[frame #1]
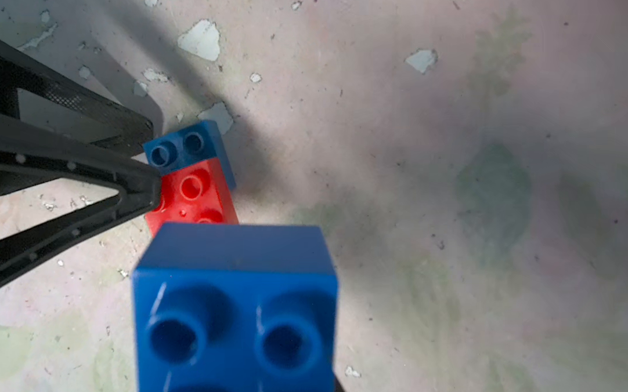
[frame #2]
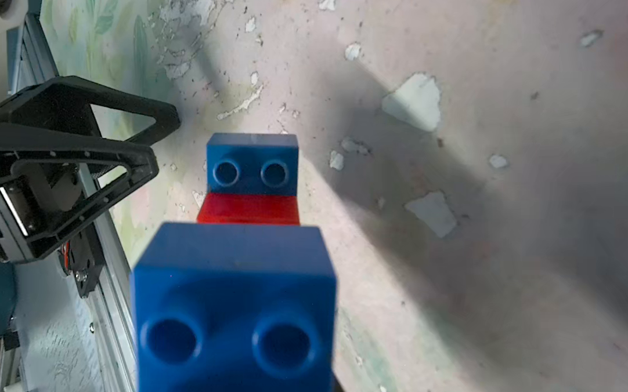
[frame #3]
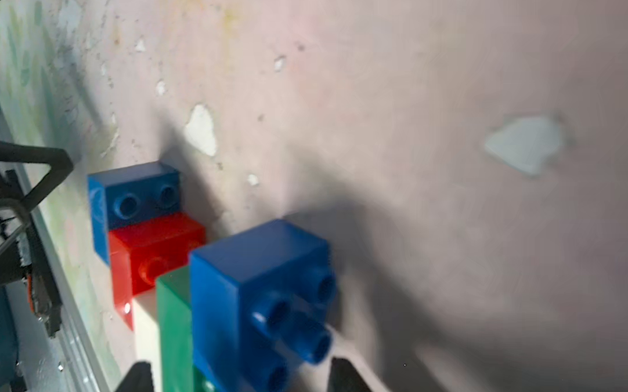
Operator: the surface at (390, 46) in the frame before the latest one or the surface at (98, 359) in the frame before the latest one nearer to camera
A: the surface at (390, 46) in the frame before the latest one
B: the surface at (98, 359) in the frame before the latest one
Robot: A: the surface at (390, 46) in the frame before the latest one
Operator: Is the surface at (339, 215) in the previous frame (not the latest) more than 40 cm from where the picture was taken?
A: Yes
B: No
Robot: B: No
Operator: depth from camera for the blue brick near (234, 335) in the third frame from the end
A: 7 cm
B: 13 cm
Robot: A: 7 cm
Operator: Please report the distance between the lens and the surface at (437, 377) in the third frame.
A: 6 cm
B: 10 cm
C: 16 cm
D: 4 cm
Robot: B: 10 cm
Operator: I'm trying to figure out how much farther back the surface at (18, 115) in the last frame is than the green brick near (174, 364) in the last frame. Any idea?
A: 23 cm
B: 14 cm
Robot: A: 23 cm
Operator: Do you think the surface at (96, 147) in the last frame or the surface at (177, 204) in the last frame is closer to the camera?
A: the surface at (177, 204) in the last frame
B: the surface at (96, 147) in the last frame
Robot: A: the surface at (177, 204) in the last frame
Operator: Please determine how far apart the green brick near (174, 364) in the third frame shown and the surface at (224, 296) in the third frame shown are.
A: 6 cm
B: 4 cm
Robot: B: 4 cm
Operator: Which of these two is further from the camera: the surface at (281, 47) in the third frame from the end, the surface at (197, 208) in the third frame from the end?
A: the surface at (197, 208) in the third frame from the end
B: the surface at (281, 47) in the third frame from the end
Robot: B: the surface at (281, 47) in the third frame from the end
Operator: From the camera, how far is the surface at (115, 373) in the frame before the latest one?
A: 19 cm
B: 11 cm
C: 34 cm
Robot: C: 34 cm
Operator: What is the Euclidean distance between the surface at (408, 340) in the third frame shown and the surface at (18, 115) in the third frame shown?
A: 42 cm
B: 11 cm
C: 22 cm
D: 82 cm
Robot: A: 42 cm
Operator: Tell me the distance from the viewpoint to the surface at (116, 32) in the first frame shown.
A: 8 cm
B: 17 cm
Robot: B: 17 cm
